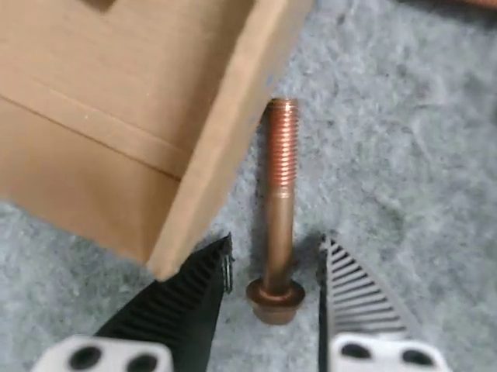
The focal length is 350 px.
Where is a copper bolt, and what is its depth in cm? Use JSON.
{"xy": [275, 296], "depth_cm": 12.0}
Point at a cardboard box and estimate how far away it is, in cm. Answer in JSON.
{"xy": [133, 100], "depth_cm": 11.5}
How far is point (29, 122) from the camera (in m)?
0.12
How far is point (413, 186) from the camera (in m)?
0.11
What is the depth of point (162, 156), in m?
0.12
